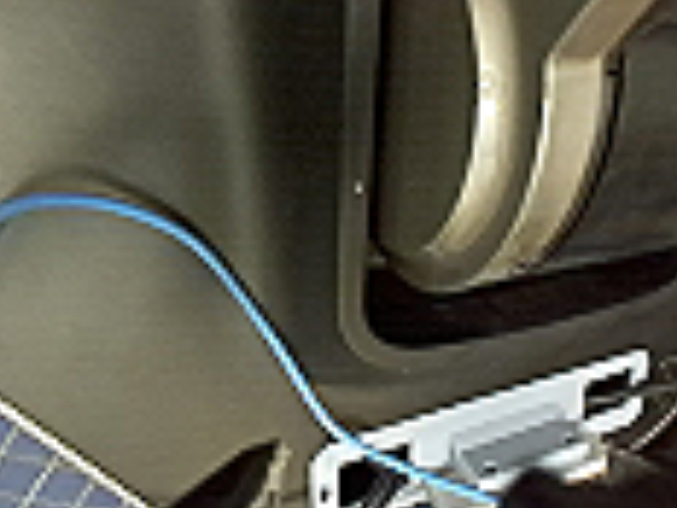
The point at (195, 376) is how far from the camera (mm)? 205 mm.
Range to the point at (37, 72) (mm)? 158 mm.
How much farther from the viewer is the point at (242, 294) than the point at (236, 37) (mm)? 27 mm.
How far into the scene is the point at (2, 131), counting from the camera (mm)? 159 mm.
